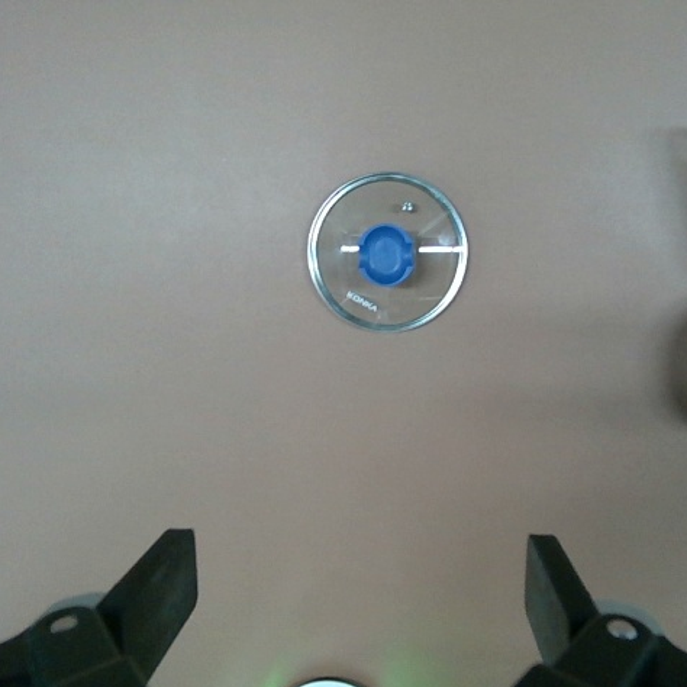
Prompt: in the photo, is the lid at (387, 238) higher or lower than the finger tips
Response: Higher.

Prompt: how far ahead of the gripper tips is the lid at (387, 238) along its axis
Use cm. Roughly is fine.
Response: ~41 centimeters.

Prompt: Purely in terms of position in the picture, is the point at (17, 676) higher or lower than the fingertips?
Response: Lower.

